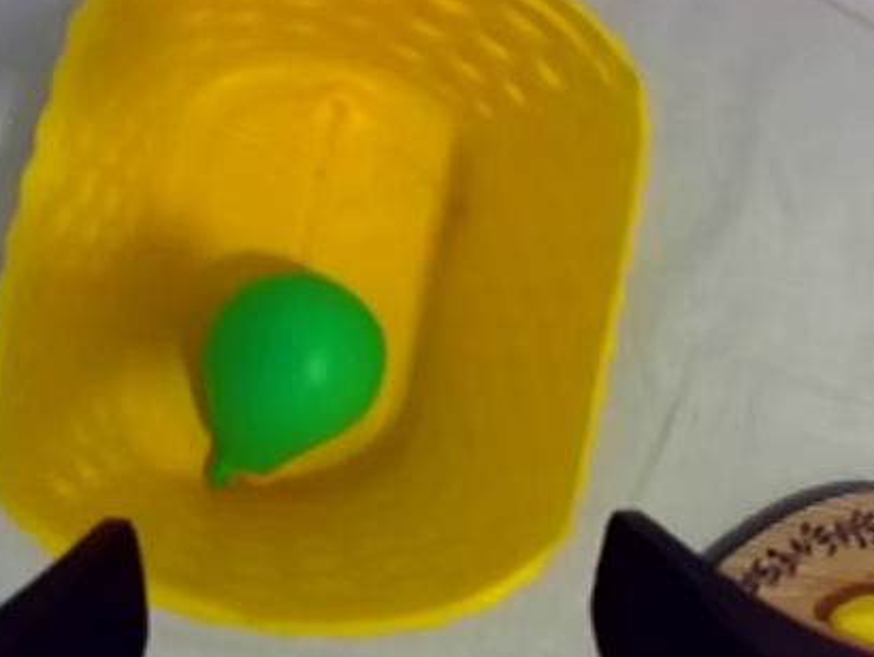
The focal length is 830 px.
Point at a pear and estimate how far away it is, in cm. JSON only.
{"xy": [290, 372], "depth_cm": 29.2}
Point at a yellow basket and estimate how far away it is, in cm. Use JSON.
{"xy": [540, 244], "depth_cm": 29.9}
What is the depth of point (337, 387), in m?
0.295
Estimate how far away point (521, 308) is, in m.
0.307
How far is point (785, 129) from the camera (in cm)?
38.0
